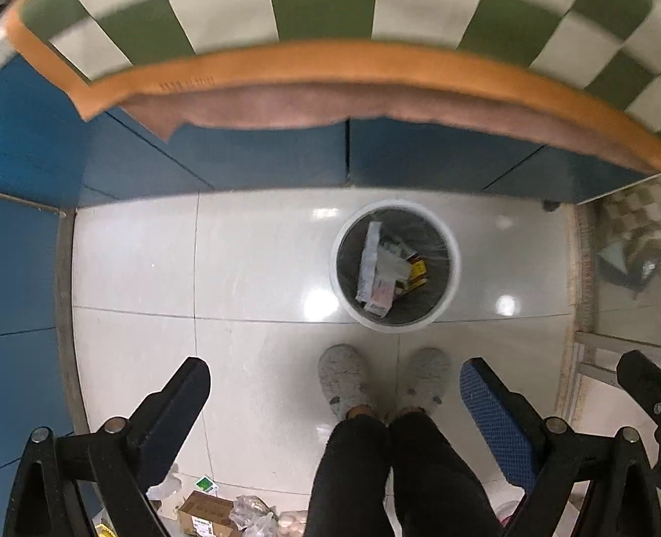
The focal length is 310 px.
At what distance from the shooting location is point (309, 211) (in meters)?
0.820

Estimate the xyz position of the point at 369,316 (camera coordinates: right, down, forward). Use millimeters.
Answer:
(77, 94, 606)

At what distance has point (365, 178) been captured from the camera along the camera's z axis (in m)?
0.694

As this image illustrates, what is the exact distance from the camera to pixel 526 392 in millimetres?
765

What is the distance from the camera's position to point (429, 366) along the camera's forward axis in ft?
2.447

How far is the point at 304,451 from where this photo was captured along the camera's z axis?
776 mm

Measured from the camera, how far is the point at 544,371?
766 millimetres

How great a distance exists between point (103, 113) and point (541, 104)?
525 millimetres

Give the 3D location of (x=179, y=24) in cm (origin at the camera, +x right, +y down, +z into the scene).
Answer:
(-12.2, -19.7, 17.0)

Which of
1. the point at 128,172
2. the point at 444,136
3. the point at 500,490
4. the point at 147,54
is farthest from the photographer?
the point at 500,490

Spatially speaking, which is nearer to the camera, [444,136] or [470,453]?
[444,136]

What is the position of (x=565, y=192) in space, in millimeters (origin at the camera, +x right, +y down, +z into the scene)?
(584, -191, 595)

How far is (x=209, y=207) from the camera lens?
0.835 m

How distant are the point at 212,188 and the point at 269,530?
1.060 m

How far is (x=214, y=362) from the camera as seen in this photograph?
808mm

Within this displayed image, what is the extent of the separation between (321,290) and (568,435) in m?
0.754

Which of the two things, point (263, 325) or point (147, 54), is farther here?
point (263, 325)

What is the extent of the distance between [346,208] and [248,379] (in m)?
0.535

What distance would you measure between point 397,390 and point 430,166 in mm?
569

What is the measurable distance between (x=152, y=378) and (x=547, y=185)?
1211 mm

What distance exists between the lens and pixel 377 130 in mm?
438

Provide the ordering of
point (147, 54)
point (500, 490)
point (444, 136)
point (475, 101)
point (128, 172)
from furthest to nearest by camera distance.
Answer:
point (500, 490), point (128, 172), point (444, 136), point (475, 101), point (147, 54)
